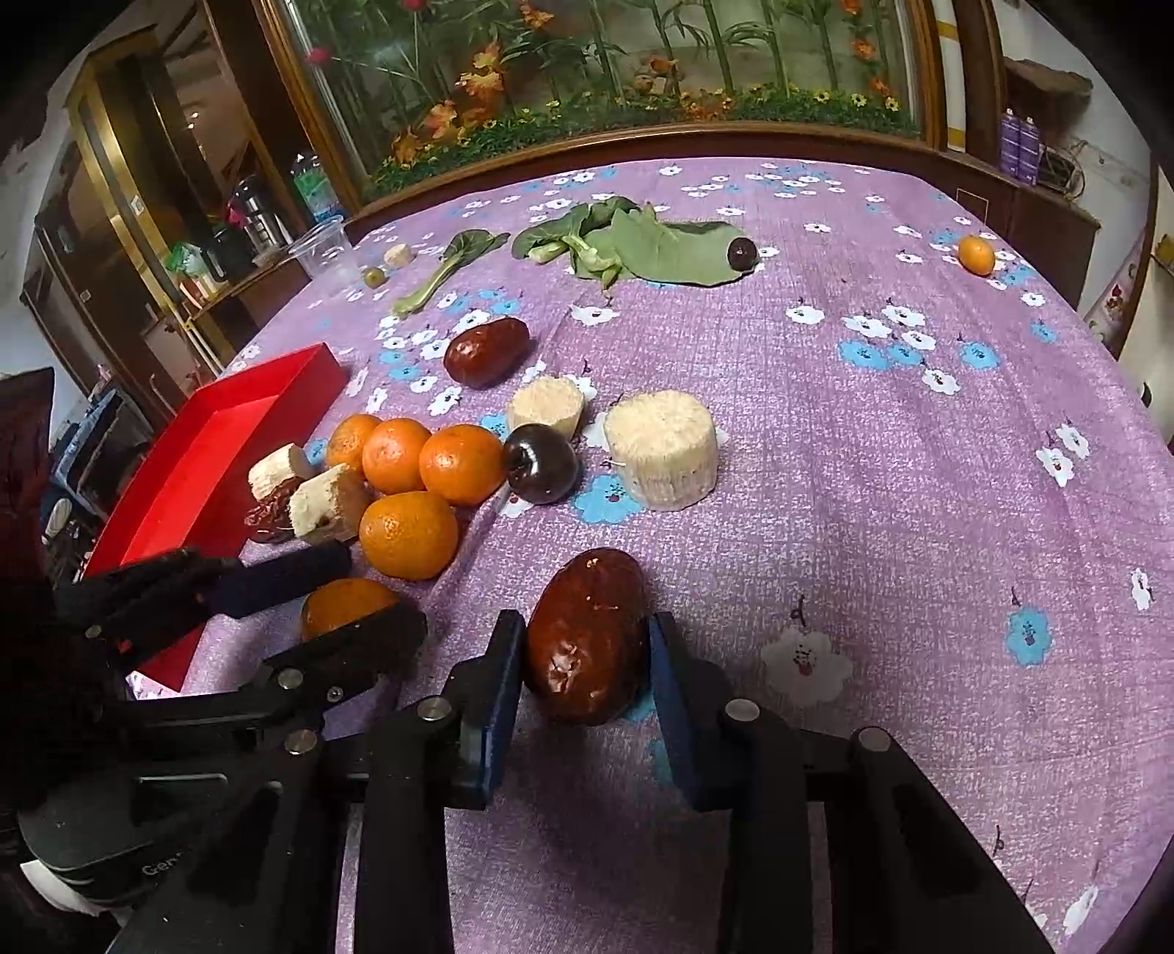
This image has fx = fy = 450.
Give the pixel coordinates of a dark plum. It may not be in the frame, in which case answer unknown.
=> (541, 463)
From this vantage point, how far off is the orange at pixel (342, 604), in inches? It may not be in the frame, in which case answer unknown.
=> 5.2
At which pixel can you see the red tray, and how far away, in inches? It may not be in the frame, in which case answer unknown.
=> (221, 441), 11.7 in
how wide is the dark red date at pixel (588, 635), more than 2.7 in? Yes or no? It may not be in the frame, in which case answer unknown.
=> No.
